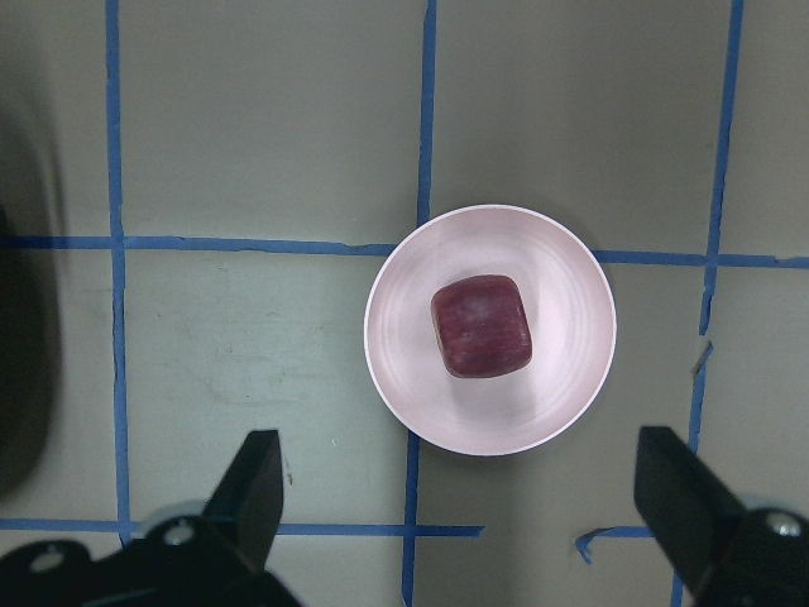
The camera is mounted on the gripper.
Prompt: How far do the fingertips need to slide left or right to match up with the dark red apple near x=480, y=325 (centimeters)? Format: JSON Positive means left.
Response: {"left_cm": -2.7}

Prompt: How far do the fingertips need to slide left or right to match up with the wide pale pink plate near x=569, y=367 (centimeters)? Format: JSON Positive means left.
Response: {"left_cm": -10.6}

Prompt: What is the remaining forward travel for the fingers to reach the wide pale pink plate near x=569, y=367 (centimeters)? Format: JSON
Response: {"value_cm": 30.9}

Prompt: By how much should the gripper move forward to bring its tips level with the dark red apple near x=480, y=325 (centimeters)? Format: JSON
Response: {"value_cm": 23.7}

